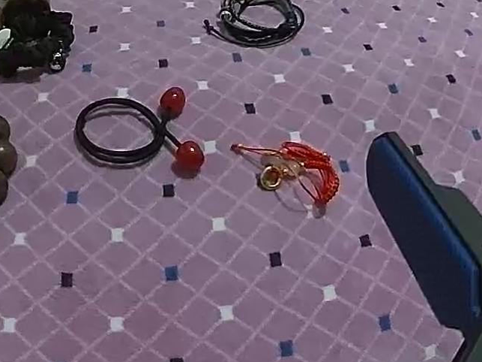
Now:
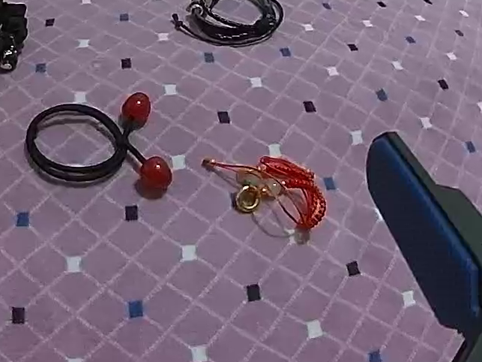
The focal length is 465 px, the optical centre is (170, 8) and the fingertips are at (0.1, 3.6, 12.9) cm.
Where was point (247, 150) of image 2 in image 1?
[271, 136]
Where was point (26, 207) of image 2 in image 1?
[76, 187]
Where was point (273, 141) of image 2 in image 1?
[294, 129]
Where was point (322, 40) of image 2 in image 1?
[340, 41]
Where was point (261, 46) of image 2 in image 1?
[284, 47]
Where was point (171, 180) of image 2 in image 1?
[203, 162]
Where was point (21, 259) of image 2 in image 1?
[71, 231]
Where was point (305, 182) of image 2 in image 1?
[322, 163]
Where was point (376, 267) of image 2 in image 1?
[385, 241]
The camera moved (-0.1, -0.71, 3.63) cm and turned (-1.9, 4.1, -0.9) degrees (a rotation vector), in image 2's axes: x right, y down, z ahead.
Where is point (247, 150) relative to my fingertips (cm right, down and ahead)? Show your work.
In image 1: (271, 136)
Lens distortion: small
With the camera's turn undone = (271, 136) rotated by (1.9, -4.1, 0.9) degrees = (234, 119)
Shift in y = 119 − 150 = -31 px
Pixels from centre = 119 − 8 = 111 px
Depth = (focal length × move down − pixels from centre × move ahead) ÷ shift = (465 × (-0.71) − 111 × 3.63) ÷ (-31) = (-330.15 − 402.93) ÷ (-31) = -733.08 ÷ (-31) = 23.6 cm
Right of the camera ≈ 4.1 cm
Down from the camera ≈ 7.5 cm
From the fingertips = (right, down, depth) − fingertips = (4.1, 7.5, 23.6) − (0.1, 3.6, 12.9) = (4.0, 3.9, 10.7) cm
If I closed now, would that point be between the fingertips? no
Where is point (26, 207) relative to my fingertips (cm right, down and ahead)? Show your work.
In image 1: (76, 187)
Lens distortion: too large to triangulate
Depth ≈ 20.8 cm
Right of the camera ≈ -7.2 cm
Down from the camera ≈ 9.9 cm
From the fingertips = (right, down, depth) − fingertips = (-7.2, 9.9, 20.8) − (0.1, 3.6, 12.9) = (-7.3, 6.3, 7.9) cm
If I closed now, would that point be between the fingertips? no
